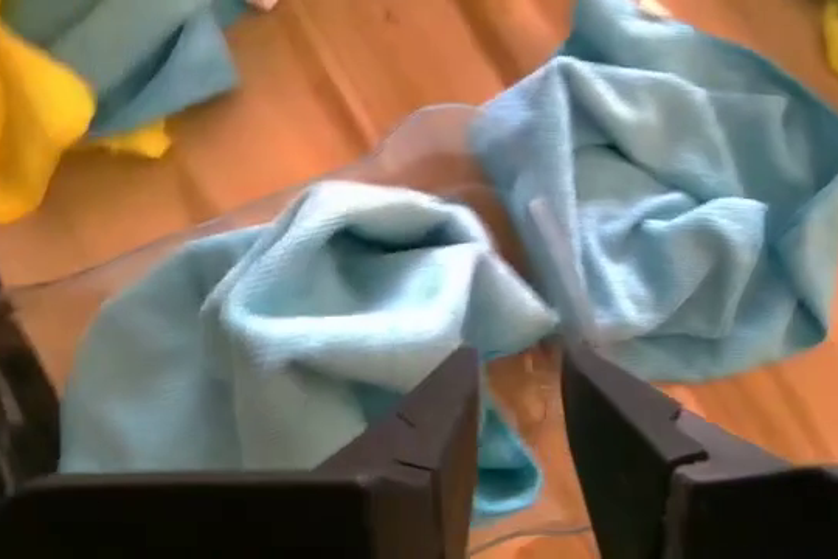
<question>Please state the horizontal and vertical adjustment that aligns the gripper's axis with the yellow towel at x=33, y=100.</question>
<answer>0.229 meters left, 0.052 meters up.</answer>
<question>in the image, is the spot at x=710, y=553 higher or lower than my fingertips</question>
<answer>Lower.</answer>
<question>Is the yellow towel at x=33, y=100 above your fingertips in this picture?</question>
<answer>Yes.</answer>
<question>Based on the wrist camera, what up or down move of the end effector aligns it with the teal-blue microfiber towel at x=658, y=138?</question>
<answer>0.031 meters up.</answer>
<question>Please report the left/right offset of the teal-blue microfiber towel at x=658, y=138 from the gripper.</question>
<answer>0.089 meters right.</answer>
